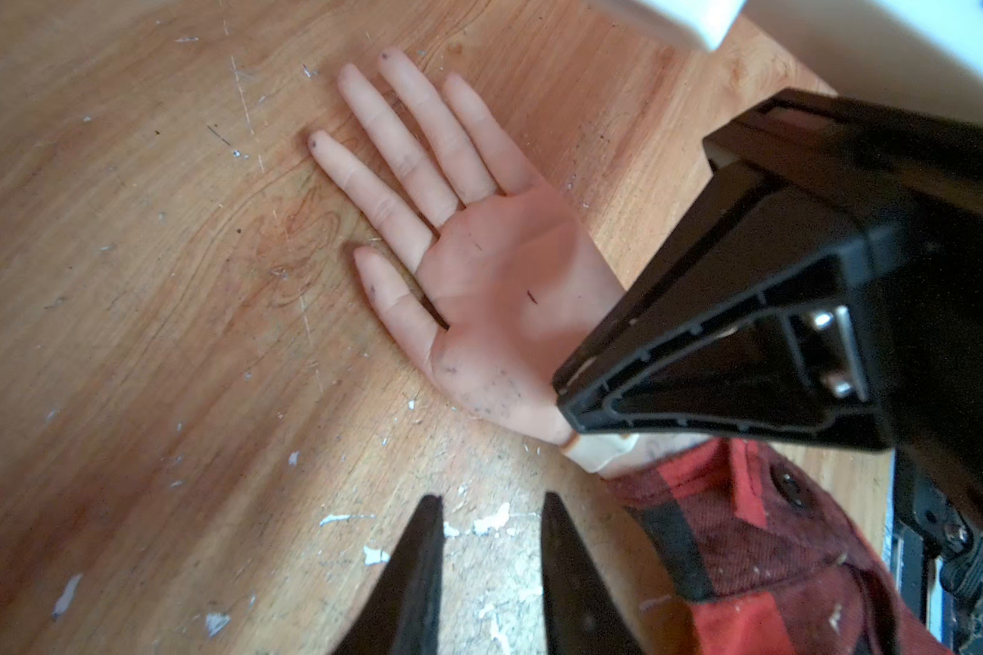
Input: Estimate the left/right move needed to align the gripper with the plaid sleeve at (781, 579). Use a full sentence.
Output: For the fingers to line up with the plaid sleeve at (781, 579), the hand should shift 10.4 cm right.
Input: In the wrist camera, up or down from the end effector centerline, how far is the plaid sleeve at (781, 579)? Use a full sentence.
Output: Relative to where the jaws point in the wrist view, the plaid sleeve at (781, 579) is 6.3 cm down.
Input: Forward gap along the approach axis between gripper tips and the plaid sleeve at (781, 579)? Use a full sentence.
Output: The gripper's remaining advance to be level with the plaid sleeve at (781, 579) is 2.0 cm.
